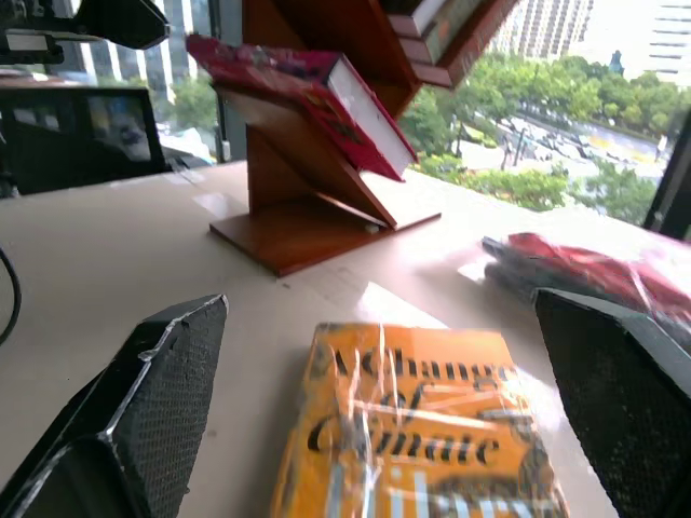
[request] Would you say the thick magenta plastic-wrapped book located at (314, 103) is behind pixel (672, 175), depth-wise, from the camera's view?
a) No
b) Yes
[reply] a)
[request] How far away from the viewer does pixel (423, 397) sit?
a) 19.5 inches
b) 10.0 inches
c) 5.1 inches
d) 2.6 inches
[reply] b)
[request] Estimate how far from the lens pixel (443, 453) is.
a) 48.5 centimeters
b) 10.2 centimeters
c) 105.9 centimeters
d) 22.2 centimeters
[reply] d)
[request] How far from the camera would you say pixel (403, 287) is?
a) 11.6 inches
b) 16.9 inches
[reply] b)
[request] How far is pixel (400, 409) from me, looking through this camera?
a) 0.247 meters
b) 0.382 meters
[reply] a)
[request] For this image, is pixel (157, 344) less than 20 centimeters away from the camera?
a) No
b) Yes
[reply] b)
